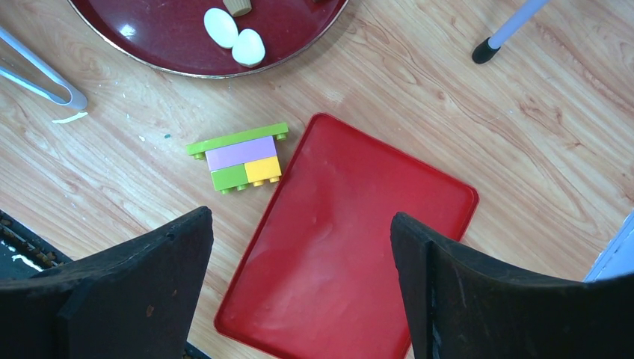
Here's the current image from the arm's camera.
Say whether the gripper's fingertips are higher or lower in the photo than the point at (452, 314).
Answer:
higher
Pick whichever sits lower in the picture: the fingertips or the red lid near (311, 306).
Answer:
the red lid near (311, 306)
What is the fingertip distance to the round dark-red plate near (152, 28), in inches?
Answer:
about 11.1 inches
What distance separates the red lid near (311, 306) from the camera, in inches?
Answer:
about 13.3 inches
